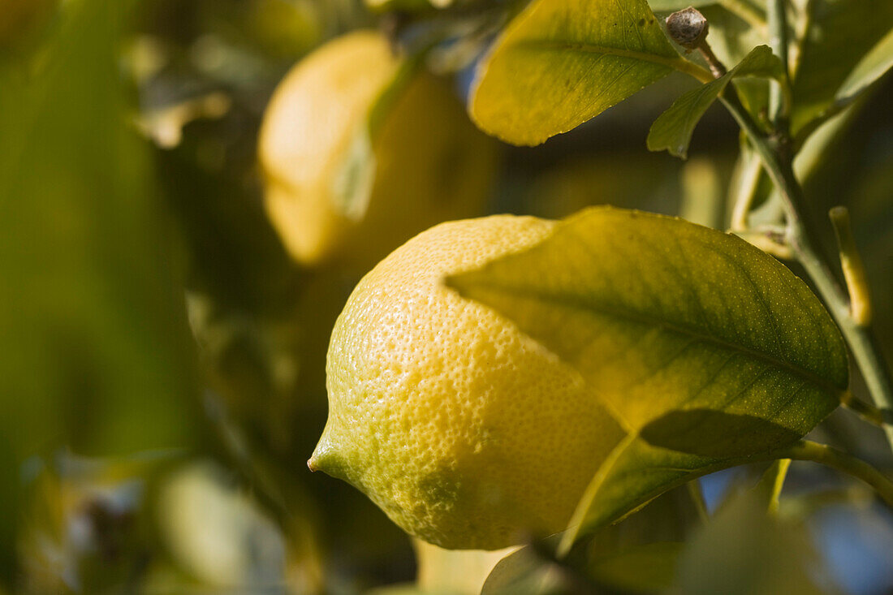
Question: What distance separates the green leaf at 672,344 from the camera, in m?
Answer: Approx. 0.234 metres

Question: How far off is the lemon at 456,400 from whoever took this picture, in m?
Answer: Approx. 0.257 metres

Question: is point 510,113 further away than 0.6 metres from cam
Answer: No

Question: Could you estimate how far point 39,223 is from the camera, in m?
Answer: Approx. 0.210 metres

Question: Find the distance between point 135,422 and the camera. I need it in m.
Answer: Approx. 0.218 metres

Question: Estimate the camera's range to point 86,126. I need it in m.
Answer: Approx. 0.211 metres

